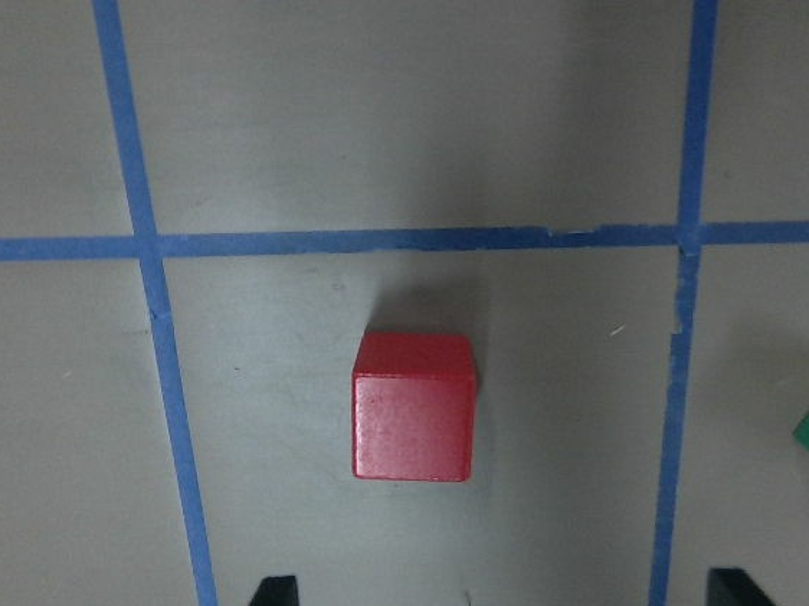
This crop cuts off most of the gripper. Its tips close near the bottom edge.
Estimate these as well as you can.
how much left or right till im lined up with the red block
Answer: Left: 2.5 cm
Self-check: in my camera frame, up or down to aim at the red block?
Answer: Up
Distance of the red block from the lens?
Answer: 26.0 cm
